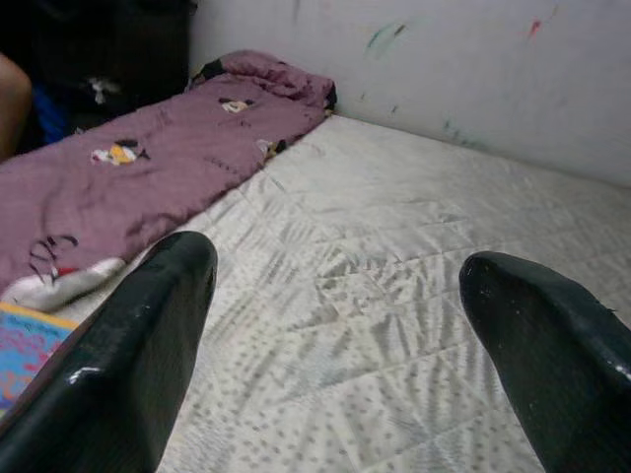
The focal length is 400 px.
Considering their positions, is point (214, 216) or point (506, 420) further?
point (214, 216)

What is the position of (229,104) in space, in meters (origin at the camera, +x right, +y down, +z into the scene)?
(-0.258, -0.391, 1.172)

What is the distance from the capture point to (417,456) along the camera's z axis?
1.358 ft

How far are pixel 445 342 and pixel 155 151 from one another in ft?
2.305

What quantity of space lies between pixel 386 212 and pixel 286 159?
301mm

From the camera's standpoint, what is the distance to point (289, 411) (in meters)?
0.435

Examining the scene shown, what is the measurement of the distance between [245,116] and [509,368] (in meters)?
1.109

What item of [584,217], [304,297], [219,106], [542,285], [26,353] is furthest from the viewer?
[219,106]

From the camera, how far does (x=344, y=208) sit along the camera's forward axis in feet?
2.725

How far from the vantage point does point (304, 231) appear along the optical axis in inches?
29.01

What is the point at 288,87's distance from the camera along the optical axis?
4.223 ft

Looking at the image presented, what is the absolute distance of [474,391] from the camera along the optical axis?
493mm

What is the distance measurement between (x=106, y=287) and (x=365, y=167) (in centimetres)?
67.8

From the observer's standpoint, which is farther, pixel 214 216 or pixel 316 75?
pixel 316 75

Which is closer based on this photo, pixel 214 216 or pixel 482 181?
pixel 214 216

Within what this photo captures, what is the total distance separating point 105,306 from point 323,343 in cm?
47.6

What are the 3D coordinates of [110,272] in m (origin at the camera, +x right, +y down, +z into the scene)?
(-0.285, 0.048, 0.553)

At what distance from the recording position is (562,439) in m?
0.067

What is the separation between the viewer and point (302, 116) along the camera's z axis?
1.179m

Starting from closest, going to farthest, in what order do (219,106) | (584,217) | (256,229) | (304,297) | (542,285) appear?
1. (542,285)
2. (304,297)
3. (256,229)
4. (584,217)
5. (219,106)

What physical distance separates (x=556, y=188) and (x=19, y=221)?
124.2cm

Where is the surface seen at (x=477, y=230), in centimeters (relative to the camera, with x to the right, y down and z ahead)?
(33.9, -1.7, 84.3)

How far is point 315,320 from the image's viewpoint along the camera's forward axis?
0.554 m
